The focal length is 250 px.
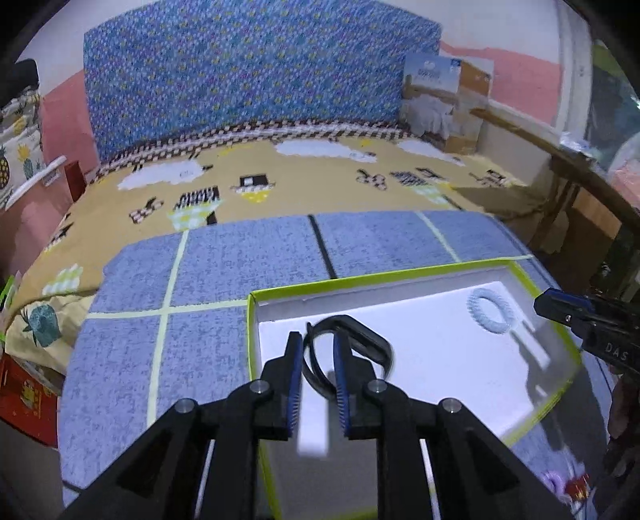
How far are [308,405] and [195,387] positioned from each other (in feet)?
0.258

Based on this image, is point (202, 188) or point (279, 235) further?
point (202, 188)

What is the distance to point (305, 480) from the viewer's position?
0.104 meters

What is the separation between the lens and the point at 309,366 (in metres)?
0.159

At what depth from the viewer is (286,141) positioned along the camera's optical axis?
848 millimetres

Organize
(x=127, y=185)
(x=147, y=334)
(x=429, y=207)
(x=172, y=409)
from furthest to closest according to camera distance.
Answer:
(x=127, y=185) → (x=429, y=207) → (x=147, y=334) → (x=172, y=409)

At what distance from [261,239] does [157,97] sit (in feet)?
3.732

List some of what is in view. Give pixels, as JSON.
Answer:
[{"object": "black band", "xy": [352, 352]}]

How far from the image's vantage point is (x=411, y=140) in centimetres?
103.3

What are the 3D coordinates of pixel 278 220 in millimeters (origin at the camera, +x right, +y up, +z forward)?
(-46, 66, 291)

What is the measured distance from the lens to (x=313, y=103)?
1.031 metres

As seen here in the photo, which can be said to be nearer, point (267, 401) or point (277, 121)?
point (267, 401)

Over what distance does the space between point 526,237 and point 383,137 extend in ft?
2.613

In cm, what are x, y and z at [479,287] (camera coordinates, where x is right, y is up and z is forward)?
(17.5, -1.3, 22.4)

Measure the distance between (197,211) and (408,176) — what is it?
0.560m

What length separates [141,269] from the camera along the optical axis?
0.724ft

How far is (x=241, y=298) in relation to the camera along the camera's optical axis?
20.4 centimetres

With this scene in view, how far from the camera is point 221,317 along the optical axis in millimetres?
189
